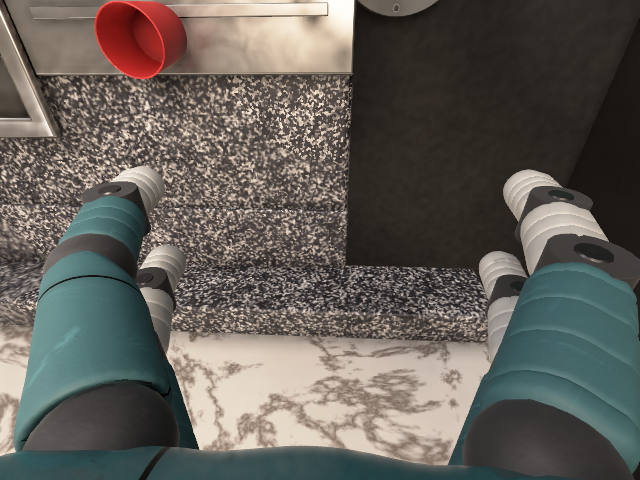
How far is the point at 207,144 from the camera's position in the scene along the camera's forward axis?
589mm

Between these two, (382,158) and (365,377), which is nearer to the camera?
(365,377)

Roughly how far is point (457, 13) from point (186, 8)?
3.713 feet

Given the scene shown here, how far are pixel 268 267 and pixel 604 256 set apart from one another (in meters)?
0.668

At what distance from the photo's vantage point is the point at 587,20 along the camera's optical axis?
3.867 feet

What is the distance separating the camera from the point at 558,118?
1.362 metres

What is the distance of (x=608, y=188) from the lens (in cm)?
128.0

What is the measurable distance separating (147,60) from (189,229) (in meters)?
0.313

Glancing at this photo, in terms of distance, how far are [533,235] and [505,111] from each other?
1.562m

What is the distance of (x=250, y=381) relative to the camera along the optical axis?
0.553 metres

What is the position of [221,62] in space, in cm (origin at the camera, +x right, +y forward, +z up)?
(-15.4, 50.0, 27.7)

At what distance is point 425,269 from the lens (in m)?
0.700

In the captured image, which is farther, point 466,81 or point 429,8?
point 466,81

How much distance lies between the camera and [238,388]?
0.542 metres

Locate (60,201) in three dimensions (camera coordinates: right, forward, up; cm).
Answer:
(-54.3, 67.1, 8.1)

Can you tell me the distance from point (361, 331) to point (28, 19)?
0.738 meters

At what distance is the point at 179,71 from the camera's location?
51.0 cm

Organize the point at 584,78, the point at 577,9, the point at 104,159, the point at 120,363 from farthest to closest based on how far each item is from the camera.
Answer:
the point at 584,78 > the point at 577,9 > the point at 104,159 > the point at 120,363

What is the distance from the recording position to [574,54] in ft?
4.058

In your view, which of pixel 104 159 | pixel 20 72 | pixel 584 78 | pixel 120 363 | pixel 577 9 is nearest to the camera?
pixel 120 363

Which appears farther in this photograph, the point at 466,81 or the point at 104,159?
the point at 466,81

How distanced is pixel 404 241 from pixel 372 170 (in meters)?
0.446

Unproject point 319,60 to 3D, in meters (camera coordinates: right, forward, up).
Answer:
(-0.001, 0.491, 0.275)
